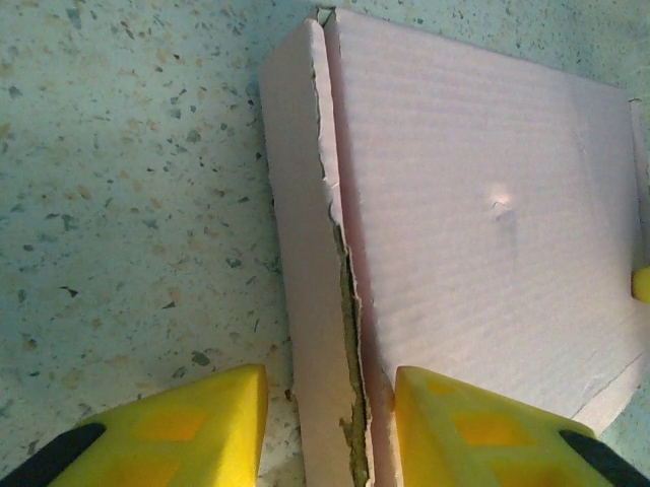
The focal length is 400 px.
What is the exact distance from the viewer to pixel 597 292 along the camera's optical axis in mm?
178

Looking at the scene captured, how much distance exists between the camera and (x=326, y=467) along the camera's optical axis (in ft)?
0.344

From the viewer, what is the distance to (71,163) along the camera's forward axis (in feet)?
0.288

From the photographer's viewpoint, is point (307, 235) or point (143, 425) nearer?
point (143, 425)

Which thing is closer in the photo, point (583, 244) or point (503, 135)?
point (503, 135)

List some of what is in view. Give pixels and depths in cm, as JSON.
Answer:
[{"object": "box", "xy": [477, 203], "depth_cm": 12.5}]

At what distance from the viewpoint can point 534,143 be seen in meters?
0.151

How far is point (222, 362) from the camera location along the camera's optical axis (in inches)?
4.13

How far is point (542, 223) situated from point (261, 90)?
115 mm

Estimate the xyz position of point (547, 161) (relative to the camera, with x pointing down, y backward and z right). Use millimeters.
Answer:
(-32, -156, 89)

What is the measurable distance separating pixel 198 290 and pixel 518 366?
108mm

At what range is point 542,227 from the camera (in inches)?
5.95

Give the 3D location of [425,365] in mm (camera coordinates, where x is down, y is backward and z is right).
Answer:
(32, -104, 26)

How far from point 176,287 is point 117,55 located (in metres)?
0.058

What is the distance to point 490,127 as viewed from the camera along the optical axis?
13.2 cm

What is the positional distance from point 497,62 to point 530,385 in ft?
0.378

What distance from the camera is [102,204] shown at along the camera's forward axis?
0.298 ft

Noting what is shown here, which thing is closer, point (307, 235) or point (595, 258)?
point (307, 235)
